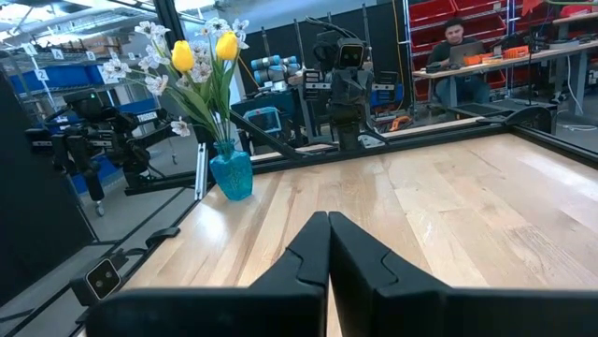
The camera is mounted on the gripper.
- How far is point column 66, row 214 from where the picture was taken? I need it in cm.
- Maybe 242.0 cm.
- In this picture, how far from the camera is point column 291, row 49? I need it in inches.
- I'd say 180.0 in.
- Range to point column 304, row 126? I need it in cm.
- Roughly 283.9 cm from the viewpoint.
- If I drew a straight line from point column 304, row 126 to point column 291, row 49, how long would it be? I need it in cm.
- Approximately 225.4 cm.
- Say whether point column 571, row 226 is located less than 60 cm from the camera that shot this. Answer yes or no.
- yes
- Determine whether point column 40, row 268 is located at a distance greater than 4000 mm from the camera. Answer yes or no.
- no
